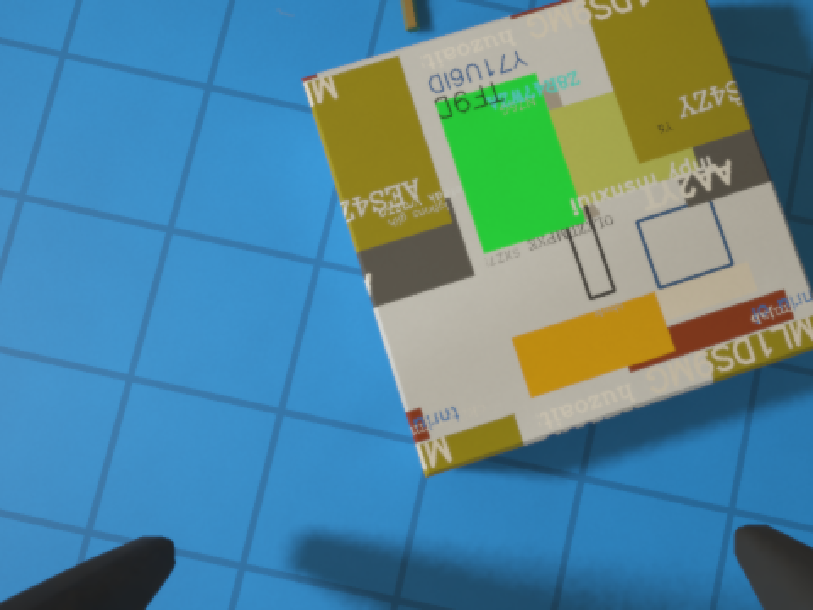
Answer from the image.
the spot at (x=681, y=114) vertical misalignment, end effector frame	Up 0.080 m
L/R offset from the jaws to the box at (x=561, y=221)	Right 0.020 m
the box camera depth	0.162 m
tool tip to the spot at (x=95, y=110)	0.120 m
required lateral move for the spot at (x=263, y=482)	Left
